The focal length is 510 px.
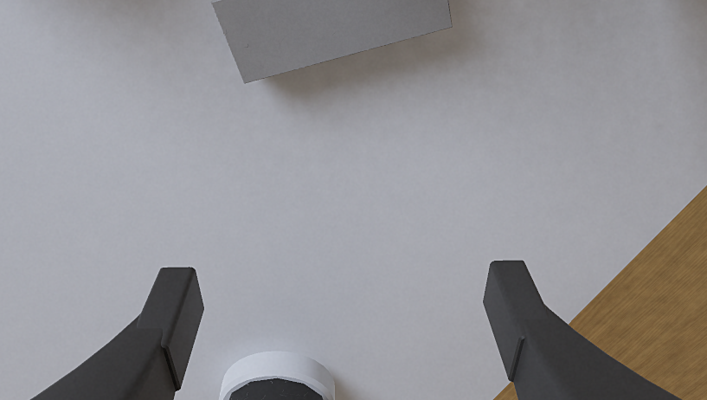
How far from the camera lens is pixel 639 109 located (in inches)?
11.08

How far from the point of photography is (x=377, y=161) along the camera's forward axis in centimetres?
29.6

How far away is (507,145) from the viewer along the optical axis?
0.958ft

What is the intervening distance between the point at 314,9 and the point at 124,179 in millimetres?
155

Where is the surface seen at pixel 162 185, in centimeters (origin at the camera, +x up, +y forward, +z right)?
(0.8, 30.1, -11.3)

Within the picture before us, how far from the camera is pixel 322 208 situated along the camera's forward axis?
31.3cm

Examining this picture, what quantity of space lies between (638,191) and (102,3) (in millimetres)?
315

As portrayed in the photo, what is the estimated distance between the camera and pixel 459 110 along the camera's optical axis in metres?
0.279

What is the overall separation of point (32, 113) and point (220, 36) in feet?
0.371

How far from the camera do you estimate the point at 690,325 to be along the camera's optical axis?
176.0cm

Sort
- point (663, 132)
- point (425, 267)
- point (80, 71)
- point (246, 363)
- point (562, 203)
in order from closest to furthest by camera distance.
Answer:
point (80, 71), point (663, 132), point (562, 203), point (425, 267), point (246, 363)

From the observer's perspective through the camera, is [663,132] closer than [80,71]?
No

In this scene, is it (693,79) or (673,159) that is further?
(673,159)

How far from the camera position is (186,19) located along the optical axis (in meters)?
0.249

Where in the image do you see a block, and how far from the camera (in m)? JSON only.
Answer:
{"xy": [320, 26], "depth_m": 0.232}

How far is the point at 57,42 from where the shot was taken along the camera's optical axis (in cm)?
25.3

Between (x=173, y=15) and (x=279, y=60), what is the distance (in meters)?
0.058

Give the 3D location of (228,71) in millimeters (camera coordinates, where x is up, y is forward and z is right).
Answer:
(66, 264, -64)
